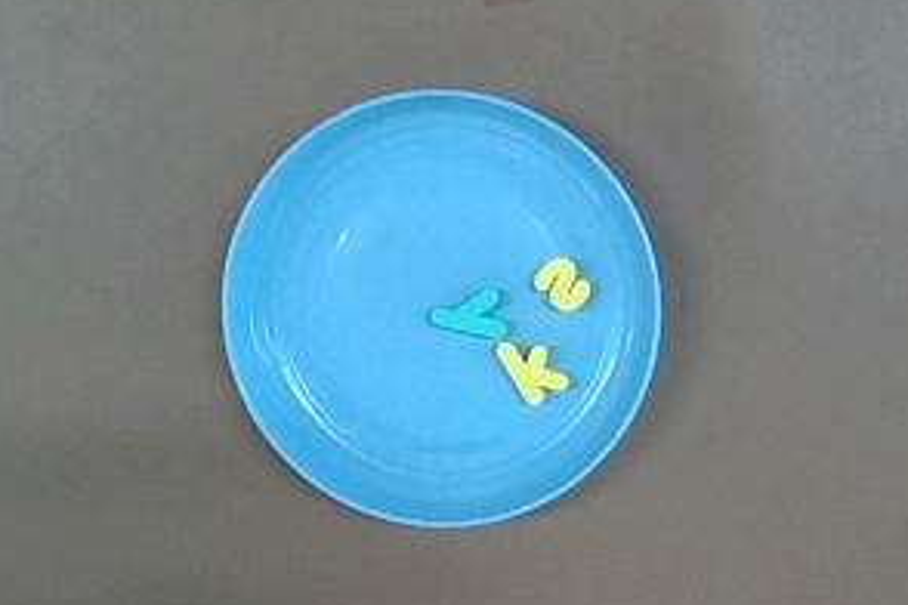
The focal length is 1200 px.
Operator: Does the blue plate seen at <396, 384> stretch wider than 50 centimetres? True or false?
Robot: false
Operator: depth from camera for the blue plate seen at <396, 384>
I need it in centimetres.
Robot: Depth: 56.4 centimetres.
